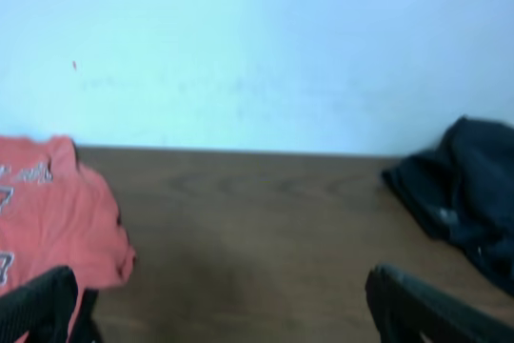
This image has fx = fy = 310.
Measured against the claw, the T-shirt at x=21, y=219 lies left.
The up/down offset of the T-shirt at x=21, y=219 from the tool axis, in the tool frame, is 0.178 m down.
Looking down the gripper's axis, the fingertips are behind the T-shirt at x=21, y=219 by 0.286 m.
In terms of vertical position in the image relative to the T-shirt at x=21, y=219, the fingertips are further down.
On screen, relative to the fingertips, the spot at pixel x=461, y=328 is lower.
